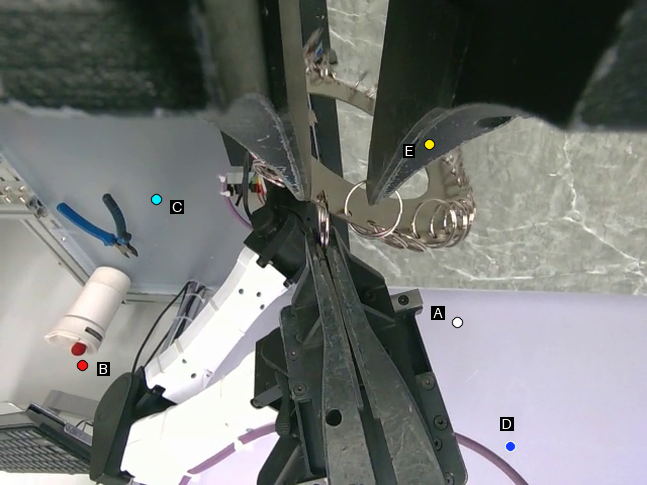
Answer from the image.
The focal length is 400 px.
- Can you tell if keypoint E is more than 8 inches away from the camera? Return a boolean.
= false
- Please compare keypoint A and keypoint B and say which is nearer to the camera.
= keypoint A
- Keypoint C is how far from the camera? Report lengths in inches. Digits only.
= 25.2
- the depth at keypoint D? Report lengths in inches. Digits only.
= 22.9
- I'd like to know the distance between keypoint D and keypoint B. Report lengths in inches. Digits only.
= 33.3
